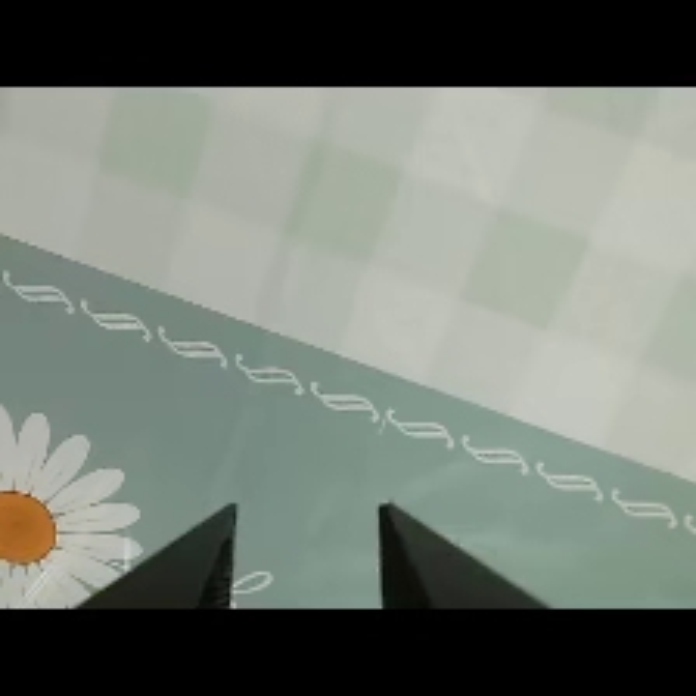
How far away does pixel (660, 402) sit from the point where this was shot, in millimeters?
301 millimeters.

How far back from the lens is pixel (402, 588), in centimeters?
17.0 centimeters.

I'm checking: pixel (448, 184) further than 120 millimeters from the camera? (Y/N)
Y.

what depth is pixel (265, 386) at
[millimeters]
313 millimeters.

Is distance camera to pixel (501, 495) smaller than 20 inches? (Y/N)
Y.

